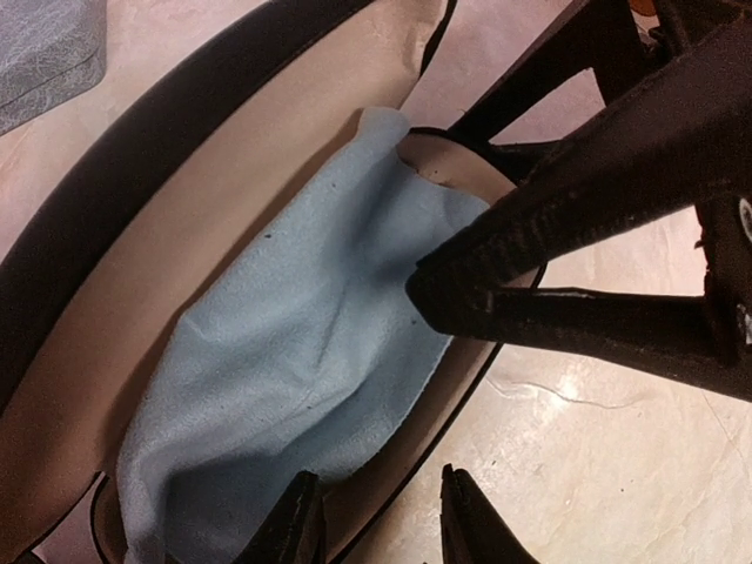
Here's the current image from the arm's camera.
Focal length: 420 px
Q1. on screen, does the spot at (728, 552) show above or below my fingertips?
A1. below

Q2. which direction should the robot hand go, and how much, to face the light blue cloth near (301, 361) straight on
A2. 2.1 cm to the left, then 2.2 cm up

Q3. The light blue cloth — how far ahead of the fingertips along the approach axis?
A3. 2.5 cm

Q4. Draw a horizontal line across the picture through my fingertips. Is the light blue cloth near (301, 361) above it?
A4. yes

